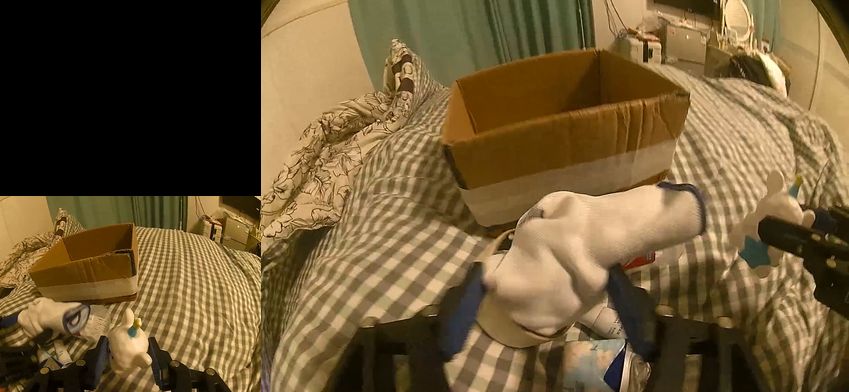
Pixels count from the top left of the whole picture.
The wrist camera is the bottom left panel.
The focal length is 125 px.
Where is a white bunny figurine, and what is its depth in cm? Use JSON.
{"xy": [127, 350], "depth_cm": 9.0}
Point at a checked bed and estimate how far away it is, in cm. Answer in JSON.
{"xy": [198, 293], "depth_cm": 22.8}
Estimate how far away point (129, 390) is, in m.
0.137
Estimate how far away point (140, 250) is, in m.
0.371
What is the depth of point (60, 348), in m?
0.193
